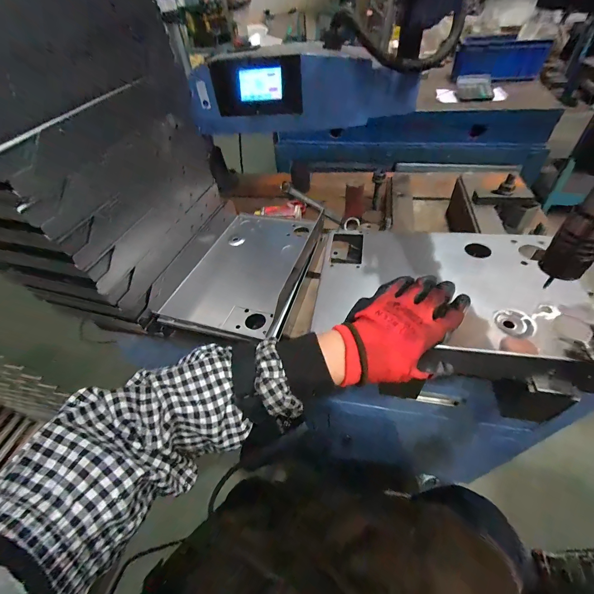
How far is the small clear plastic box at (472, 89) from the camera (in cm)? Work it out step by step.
Edges: (455, 88), (493, 88)
Physical size: about 14.1 cm
Size in pixels = 493 - 455 = 38 px
Focal length: about 290 px
Distance = focal length * physical size / size in pixels = 290 * 14.1 / 38 = 107.6 cm
